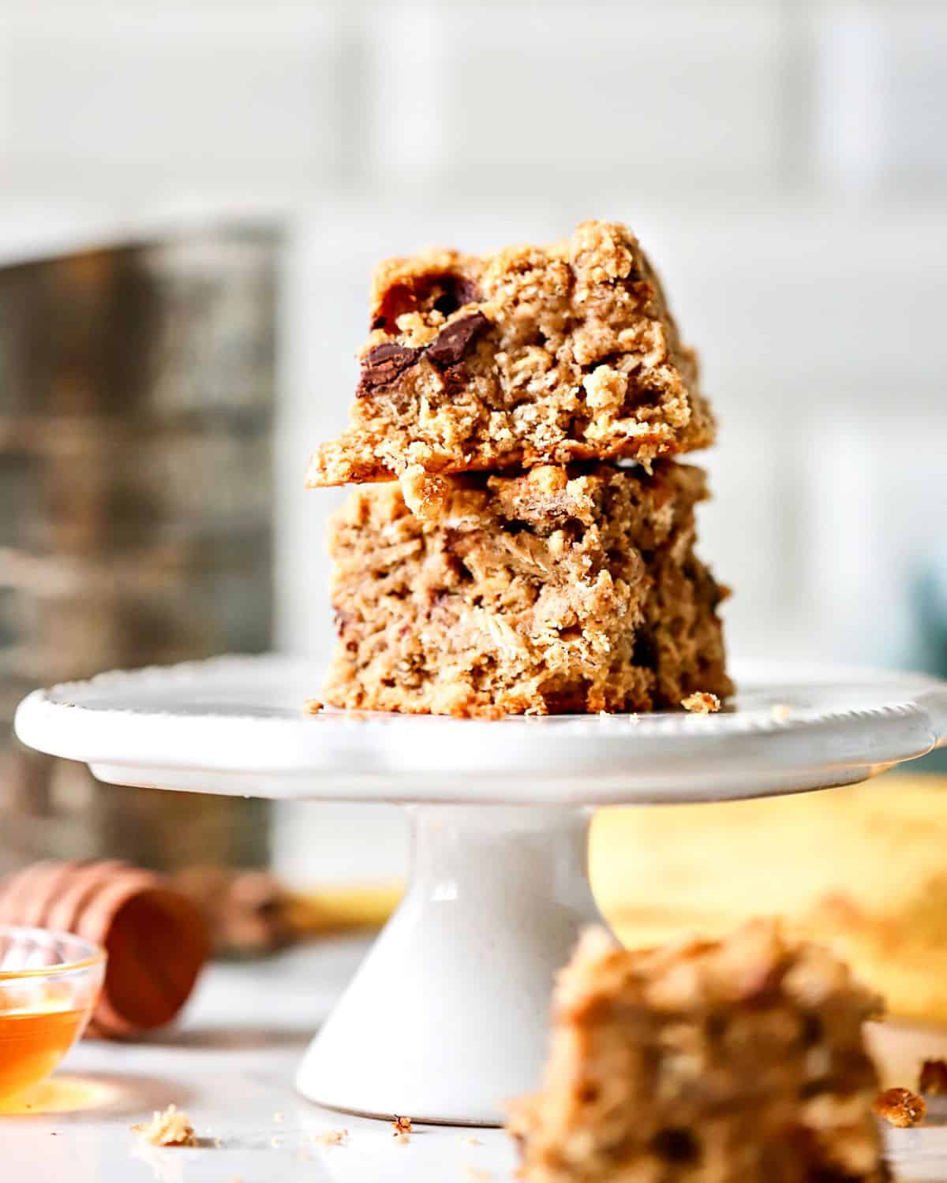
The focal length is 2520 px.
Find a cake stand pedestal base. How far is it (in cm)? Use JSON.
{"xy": [459, 970], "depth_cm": 41.9}
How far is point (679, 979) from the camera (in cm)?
33.9
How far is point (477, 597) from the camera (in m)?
0.412
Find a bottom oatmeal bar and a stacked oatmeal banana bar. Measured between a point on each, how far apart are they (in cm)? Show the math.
Bottom oatmeal bar: pixel (525, 593), depth ≈ 40.6 cm
Stacked oatmeal banana bar: pixel (523, 491), depth ≈ 40.2 cm
Gap across the image ≈ 1.6 cm
Depth gap = 40.6 - 40.2 = 0.4 cm
Total distance = √(gap across the image² + depth gap²) = √(1.6² + 0.4²) = 1.6 cm
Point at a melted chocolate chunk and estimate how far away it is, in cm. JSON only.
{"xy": [425, 297], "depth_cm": 41.2}
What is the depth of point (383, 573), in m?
0.426
